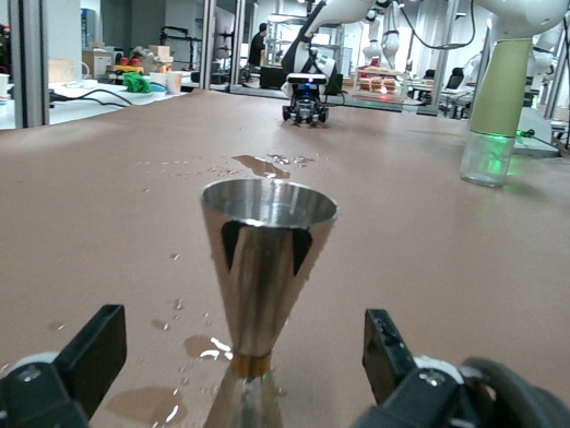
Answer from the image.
For the tool tip to get to the conical steel jigger, move it 0.9 centimetres right, 4.7 centimetres up and 2.5 centimetres back.
